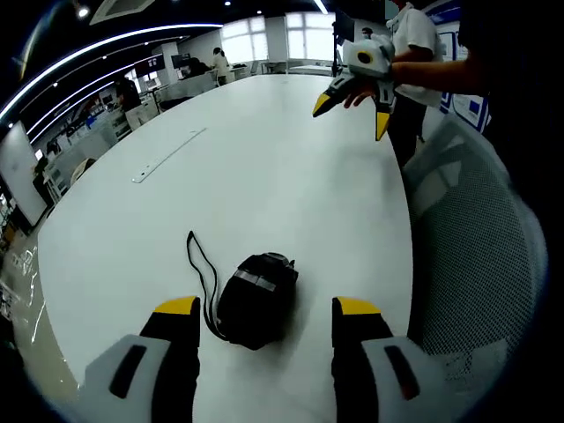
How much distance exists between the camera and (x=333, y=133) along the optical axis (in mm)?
458

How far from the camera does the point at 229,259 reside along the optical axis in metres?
0.23

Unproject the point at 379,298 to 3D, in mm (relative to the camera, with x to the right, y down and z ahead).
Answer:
(125, 98, 182)

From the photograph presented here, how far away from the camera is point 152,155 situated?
18.34 inches

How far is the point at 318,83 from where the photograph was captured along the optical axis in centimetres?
111.2

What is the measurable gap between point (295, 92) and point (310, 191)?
2.770 ft

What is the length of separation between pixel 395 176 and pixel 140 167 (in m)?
0.65

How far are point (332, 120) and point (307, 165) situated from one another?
302 mm

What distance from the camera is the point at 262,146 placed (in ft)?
1.38

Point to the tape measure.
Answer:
(256,300)

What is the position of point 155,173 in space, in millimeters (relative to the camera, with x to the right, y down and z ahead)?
(-302, -110, 393)

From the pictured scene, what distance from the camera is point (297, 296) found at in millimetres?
196

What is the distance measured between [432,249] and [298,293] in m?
0.23

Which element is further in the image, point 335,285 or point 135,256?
point 135,256

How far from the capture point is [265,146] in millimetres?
419

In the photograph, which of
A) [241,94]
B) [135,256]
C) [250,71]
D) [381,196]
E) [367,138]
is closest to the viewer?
[135,256]

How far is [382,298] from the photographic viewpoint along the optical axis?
0.596 feet

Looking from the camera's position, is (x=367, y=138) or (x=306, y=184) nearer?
(x=306, y=184)
